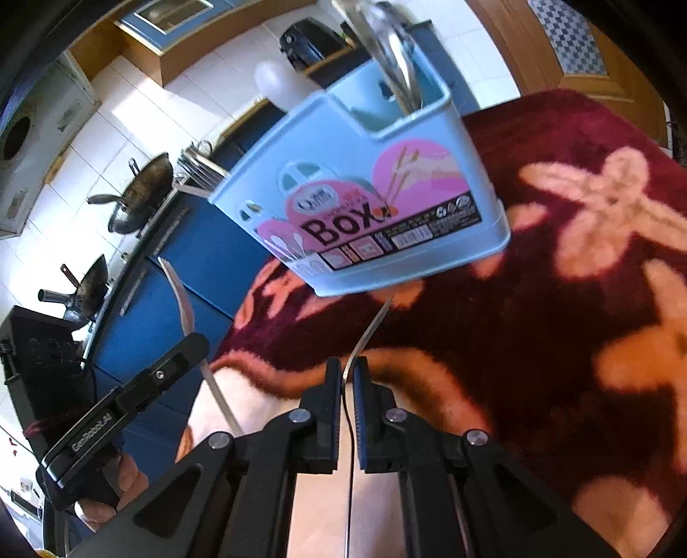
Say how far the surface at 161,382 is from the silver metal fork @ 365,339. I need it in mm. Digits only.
136
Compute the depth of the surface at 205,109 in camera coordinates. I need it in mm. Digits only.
841
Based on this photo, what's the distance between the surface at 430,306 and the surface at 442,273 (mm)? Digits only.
29
